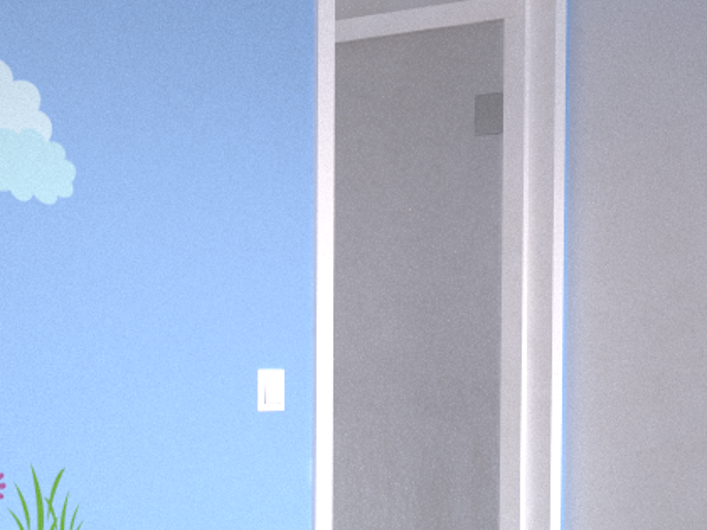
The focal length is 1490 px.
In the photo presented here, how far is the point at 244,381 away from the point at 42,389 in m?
0.51

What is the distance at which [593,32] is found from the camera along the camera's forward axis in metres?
3.85

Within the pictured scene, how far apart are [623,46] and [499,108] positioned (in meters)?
0.34

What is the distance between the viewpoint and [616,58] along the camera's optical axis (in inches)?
150

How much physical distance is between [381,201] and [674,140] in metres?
0.78

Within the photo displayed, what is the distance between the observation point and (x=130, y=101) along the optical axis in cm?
257

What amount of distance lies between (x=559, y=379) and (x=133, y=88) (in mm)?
1604

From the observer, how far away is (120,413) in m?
2.51

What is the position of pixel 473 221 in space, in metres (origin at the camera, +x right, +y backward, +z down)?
(0.31, -3.87, -0.11)

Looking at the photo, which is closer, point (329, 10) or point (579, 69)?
point (329, 10)

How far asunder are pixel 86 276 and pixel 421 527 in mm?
1696

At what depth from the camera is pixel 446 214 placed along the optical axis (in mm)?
3917

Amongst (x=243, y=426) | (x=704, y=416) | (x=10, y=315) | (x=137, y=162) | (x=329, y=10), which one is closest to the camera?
(x=10, y=315)

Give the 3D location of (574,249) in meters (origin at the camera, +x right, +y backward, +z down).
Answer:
(0.56, -3.83, -0.03)

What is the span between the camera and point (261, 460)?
281 centimetres

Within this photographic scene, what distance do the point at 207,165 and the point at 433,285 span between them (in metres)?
1.31

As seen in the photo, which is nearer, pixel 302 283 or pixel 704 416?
pixel 302 283

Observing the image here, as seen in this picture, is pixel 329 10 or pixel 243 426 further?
pixel 329 10

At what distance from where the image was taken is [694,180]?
366 cm

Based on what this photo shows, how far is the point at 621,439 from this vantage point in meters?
3.72

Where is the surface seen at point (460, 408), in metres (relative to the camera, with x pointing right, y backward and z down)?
(0.28, -3.86, 0.37)

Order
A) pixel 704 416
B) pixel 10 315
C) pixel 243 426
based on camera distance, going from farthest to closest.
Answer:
pixel 704 416
pixel 243 426
pixel 10 315

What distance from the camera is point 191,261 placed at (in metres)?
2.68
